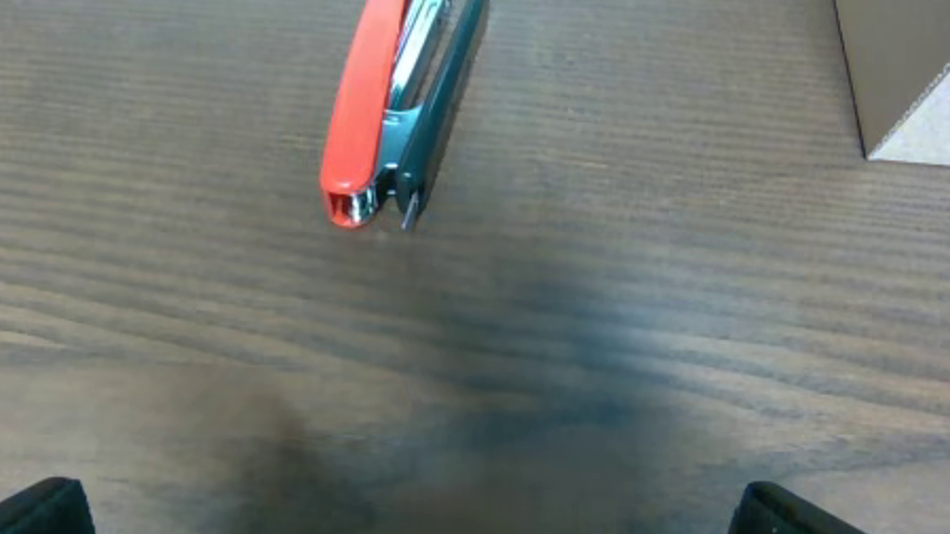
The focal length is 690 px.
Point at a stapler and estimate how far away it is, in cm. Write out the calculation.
Location: (387, 127)
Opposite edges: (342, 79), (453, 114)
Span in pixels = √((453 - 342)² + (114 - 79)²) = 116 px
Actual span ≈ 3.7 cm
Depth = focal length × actual span / span in pixels = 690 × 3.7 / 116 = 22.0 cm
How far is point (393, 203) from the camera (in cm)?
21.3
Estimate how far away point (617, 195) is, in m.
0.211
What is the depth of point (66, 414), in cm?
18.7
